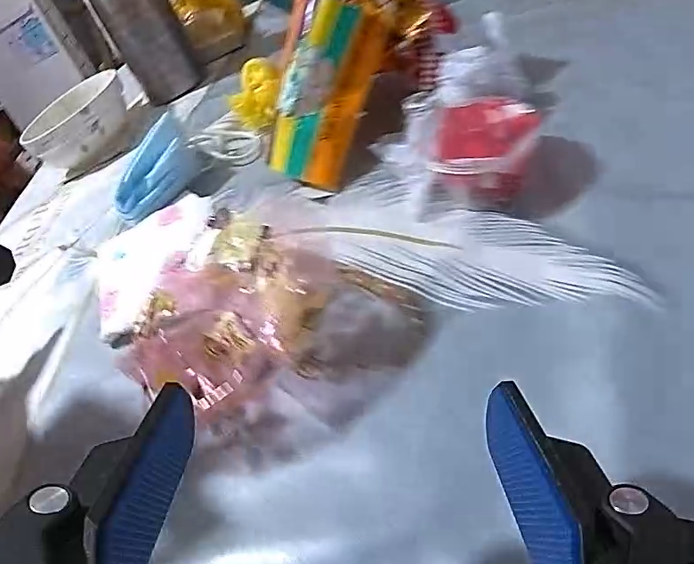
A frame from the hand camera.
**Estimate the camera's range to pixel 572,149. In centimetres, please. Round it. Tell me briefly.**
Around 25 cm.

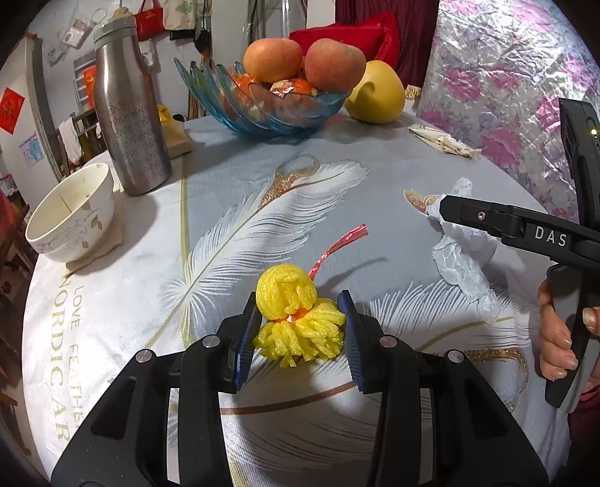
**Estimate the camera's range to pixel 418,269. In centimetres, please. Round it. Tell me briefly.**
Around 16 cm.

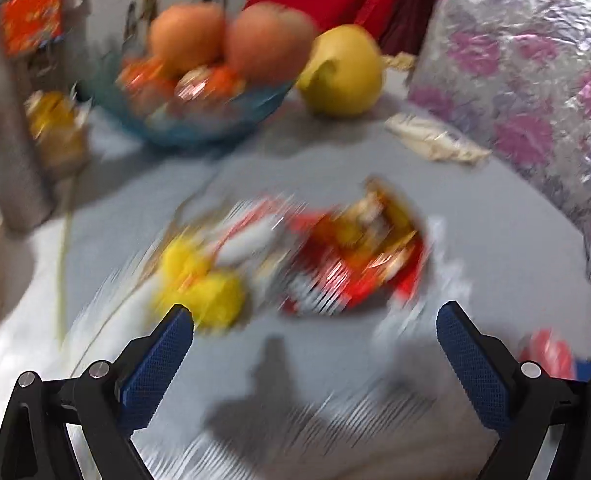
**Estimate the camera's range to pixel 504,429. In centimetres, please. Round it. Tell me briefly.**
Around 5 cm.

